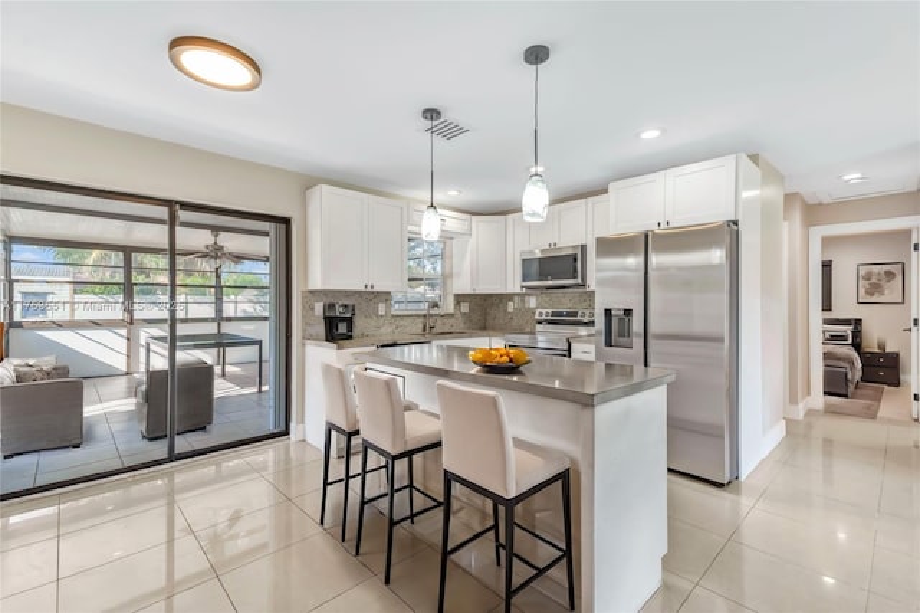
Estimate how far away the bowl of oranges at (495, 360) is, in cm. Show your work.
Endpoints: (469, 360), (530, 360)
Actual size: about 31.8 cm
Apparent size = 530 - 469 = 61 px
Focal length: about 410 px
Distance from the camera = focal length * actual size / apparent size = 410 * 31.8 / 61 = 213.7 cm
